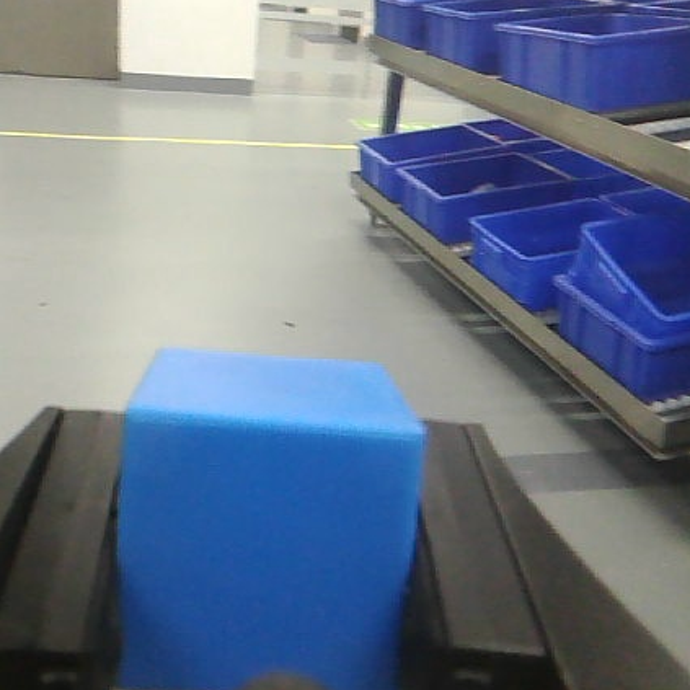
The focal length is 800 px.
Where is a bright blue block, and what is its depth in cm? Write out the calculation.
Pixel: (271, 470)
Opposite edges: (258, 674), (278, 358)
Span in the image = √((278 − 258)² + (674 − 358)²) = 317 px
True span ≈ 4.0 cm
Distance from the camera = focal length × true span / span in the image = 800 × 4.0 / 317 = 10.1 cm
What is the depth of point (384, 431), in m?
0.091
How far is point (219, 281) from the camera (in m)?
2.601
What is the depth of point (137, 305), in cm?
240.5
